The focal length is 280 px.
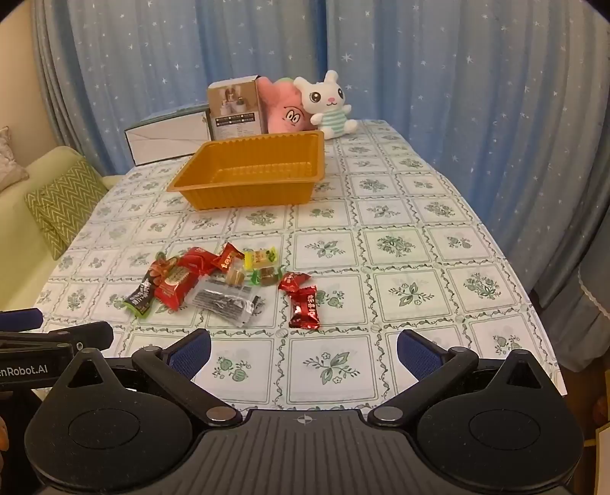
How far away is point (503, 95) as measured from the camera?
0.666 meters

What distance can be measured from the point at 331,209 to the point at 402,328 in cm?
24.5

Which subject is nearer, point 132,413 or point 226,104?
point 132,413

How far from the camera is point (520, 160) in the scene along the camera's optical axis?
0.816 metres

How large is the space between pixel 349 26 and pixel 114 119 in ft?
3.884

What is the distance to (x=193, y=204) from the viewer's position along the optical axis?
0.490 meters

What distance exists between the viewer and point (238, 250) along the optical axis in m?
0.412

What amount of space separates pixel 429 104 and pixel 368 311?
851 millimetres

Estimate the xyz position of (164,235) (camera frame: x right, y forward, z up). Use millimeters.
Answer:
(-247, 460, 50)

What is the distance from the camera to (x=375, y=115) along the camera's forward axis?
2.750 ft

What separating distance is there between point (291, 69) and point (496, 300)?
33.85 inches

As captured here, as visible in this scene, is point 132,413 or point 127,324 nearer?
point 132,413

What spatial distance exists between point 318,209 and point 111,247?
0.394 m

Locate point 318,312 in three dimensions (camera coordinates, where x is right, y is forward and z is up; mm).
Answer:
(16, 321, -56)

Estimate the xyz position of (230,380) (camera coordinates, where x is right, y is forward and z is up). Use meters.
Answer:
(-0.075, 0.265, -0.119)

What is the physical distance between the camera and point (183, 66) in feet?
2.742

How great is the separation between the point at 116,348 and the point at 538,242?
55.55 inches

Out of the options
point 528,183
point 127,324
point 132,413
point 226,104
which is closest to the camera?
point 132,413

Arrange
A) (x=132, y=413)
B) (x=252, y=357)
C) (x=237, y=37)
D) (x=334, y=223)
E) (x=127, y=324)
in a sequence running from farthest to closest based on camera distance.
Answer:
(x=237, y=37), (x=334, y=223), (x=127, y=324), (x=252, y=357), (x=132, y=413)

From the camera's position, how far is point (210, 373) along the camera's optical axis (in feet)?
0.893

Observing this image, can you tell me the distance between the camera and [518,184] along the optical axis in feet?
2.921

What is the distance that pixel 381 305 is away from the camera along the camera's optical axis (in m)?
0.319

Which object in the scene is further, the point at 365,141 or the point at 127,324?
the point at 365,141
